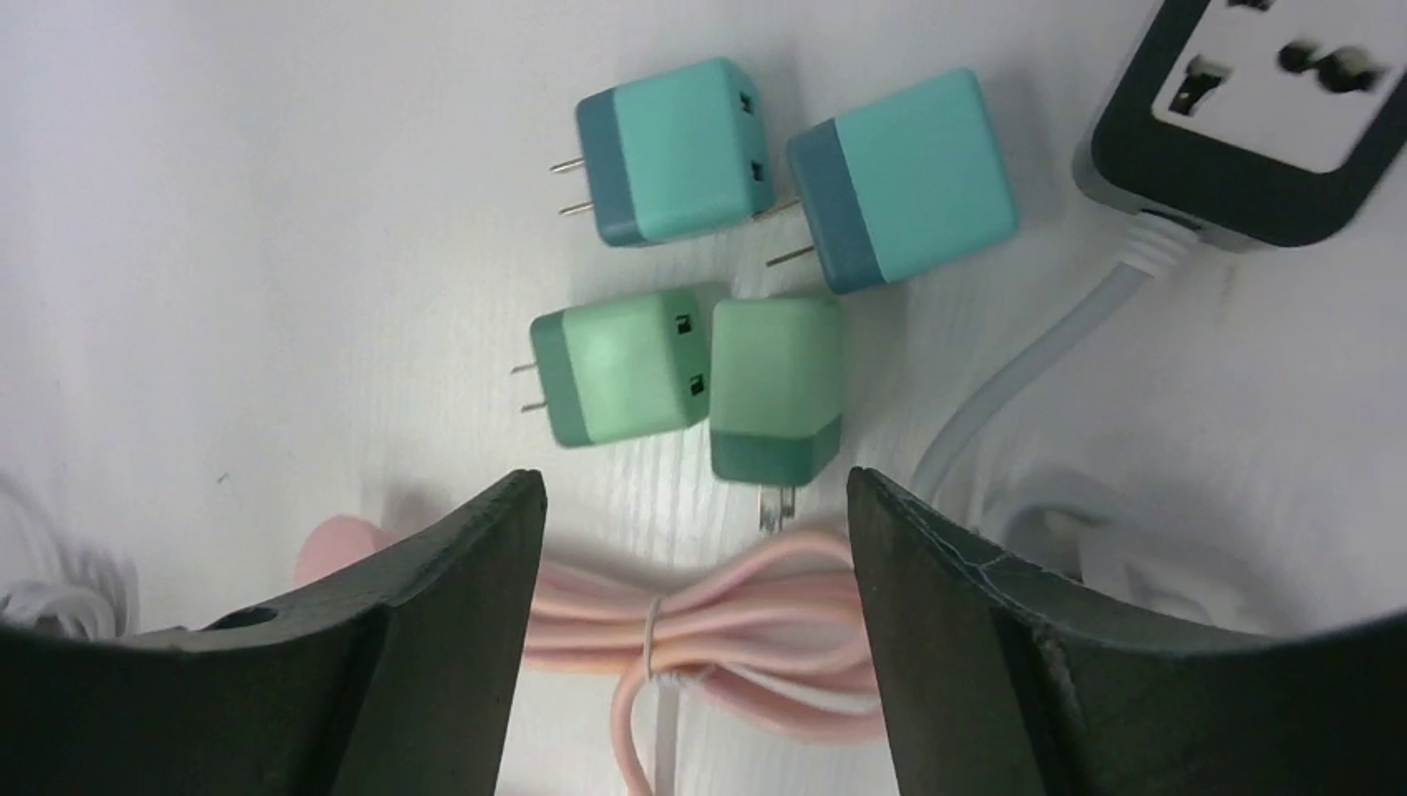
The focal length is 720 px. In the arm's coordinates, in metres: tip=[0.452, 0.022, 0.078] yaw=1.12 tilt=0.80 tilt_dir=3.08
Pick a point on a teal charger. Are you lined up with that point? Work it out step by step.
Teal charger: at (896, 165)
Going straight down, the gripper lands at: (739, 448)
Error right in the picture: about 0.034 m
Error up in the picture: about 0.068 m
Picture right, in the arm's axes = (cos(yaw), sin(yaw)) = (cos(1.12), sin(1.12)) = (0.436, 0.900)
Picture up, in the arm's axes = (-sin(yaw), cos(yaw)) = (-0.900, 0.436)
Move = error right * picture right + error up * picture up = 0.034 * (0.436, 0.900) + 0.068 * (-0.900, 0.436) = (-0.046, 0.060) m
Goal = tip + move = (0.452, 0.022) + (-0.046, 0.060) = (0.406, 0.082) m
Length of the move = sqrt((-0.046)^2 + 0.060^2) = 0.076 m
Lined up (within 0.02 m)? 0.076 >= 0.02, so no
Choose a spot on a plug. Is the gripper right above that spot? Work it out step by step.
Plug: at (671, 158)
Going straight down, the gripper lands at: (739, 448)
Error right in the picture: about -0.023 m
Error up in the picture: about 0.072 m
Picture right, in the arm's axes = (cos(yaw), sin(yaw)) = (cos(1.12), sin(1.12)) = (0.436, 0.900)
Picture up, in the arm's axes = (-sin(yaw), cos(yaw)) = (-0.900, 0.436)
Move = error right * picture right + error up * picture up = -0.023 * (0.436, 0.900) + 0.072 * (-0.900, 0.436) = (-0.075, 0.011) m
Goal = tip + move = (0.452, 0.022) + (-0.075, 0.011) = (0.377, 0.033) m
Length of the move = sqrt((-0.075)^2 + 0.011^2) = 0.076 m
Lined up (within 0.02 m)? 0.076 >= 0.02, so no
